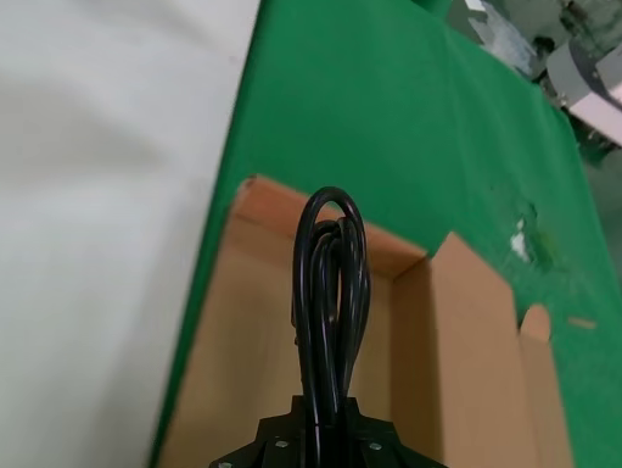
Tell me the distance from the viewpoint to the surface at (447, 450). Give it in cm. Its depth is about 33.9 cm.
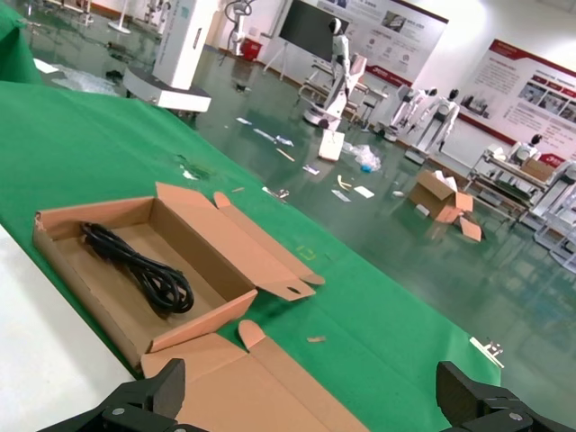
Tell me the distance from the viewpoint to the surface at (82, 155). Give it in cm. Its depth is about 69.1 cm.
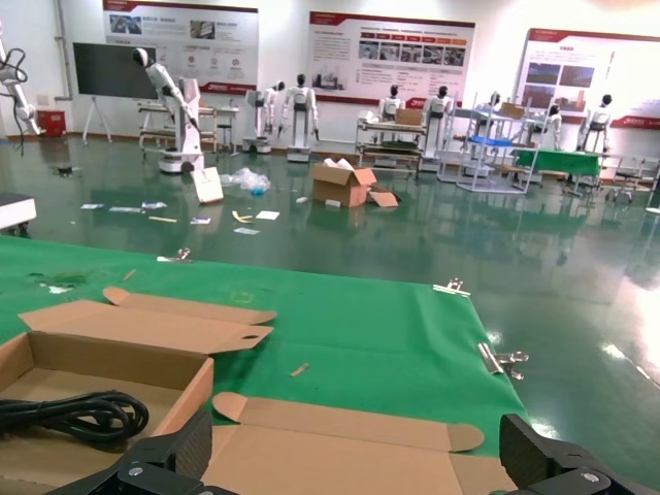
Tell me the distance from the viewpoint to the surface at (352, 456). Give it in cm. Its depth is about 42.2 cm.
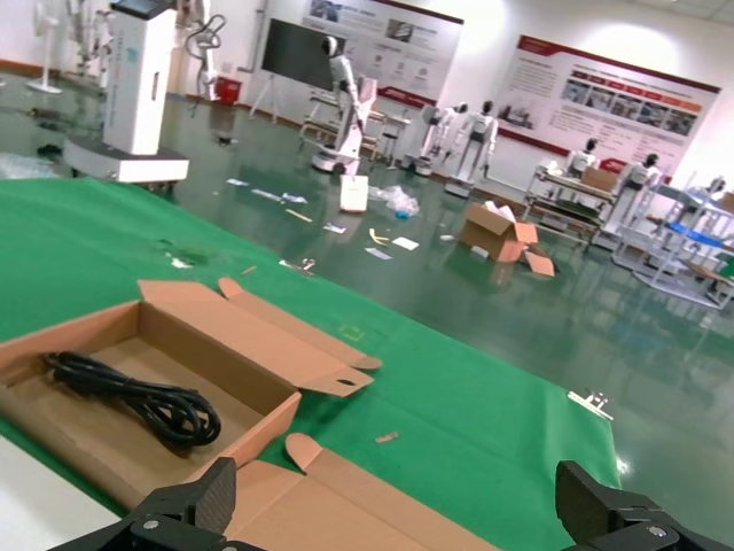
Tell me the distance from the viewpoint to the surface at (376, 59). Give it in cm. Its depth is about 630.0 cm.
